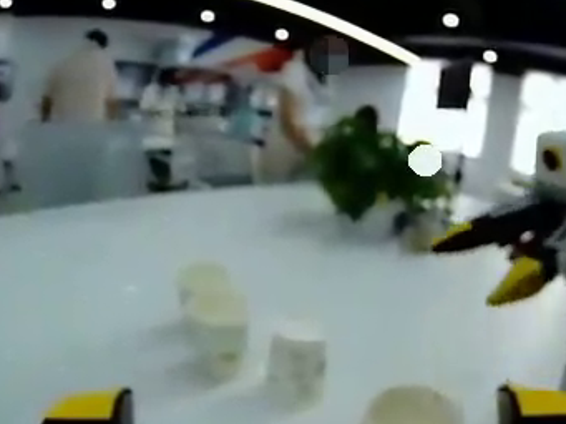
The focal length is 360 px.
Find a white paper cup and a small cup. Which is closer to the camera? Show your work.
White paper cup: pixel (297, 343), depth ≈ 32.5 cm
Small cup: pixel (216, 313), depth ≈ 35.8 cm
Comparison: 32.5 < 35.8
Answer: white paper cup
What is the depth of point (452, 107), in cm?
206.0
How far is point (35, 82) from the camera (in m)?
3.248
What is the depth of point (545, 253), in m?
0.242
